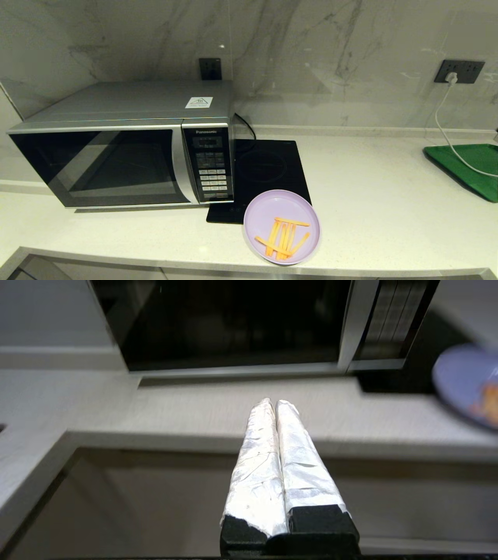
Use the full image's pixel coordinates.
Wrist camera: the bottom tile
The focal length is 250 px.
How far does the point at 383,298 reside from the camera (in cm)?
36.6

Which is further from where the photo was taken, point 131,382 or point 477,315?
point 477,315

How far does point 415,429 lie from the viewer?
1.211ft

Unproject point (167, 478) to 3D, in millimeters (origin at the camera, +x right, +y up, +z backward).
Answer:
(-153, -103, -474)

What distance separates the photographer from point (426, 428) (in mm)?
370

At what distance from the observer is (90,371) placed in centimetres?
52.3

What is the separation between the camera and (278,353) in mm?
430

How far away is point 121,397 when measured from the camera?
1.486 ft

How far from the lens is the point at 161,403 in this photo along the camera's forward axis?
0.433 meters

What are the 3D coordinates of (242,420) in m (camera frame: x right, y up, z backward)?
(-0.012, 0.005, -0.390)

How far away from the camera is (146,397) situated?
448 mm

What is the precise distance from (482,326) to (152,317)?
0.771 meters

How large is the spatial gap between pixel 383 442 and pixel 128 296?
16.83 inches

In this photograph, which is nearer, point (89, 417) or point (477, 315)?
point (89, 417)

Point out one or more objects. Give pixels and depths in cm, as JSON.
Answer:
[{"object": "microwave", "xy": [233, 323], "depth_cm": 39.8}]

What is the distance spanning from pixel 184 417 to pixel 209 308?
171 mm

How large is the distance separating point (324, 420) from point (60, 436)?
41.2 cm
